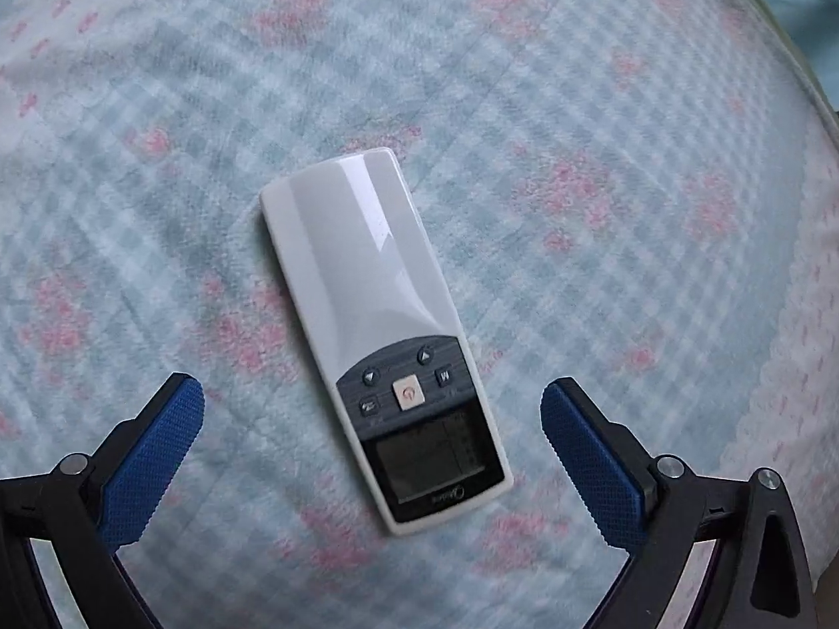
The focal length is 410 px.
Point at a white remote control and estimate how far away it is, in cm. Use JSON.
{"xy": [368, 290], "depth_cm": 15.0}
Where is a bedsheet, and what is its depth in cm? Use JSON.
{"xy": [642, 194], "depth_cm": 18.0}
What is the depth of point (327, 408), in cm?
15.8
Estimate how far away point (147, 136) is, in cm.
16.6
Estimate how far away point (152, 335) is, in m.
0.157
